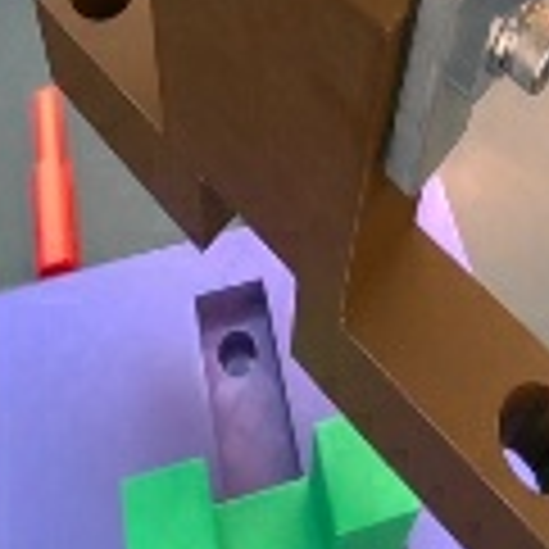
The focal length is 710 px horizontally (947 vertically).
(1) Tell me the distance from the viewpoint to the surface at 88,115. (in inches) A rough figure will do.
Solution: The camera is 9in from the surface at 88,115.
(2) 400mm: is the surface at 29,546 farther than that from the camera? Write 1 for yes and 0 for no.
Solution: 0
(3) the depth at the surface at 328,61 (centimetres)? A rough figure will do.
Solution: 13cm.
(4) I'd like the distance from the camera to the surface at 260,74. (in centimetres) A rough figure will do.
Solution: The camera is 15cm from the surface at 260,74.
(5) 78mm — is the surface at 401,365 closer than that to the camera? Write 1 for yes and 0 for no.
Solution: 0
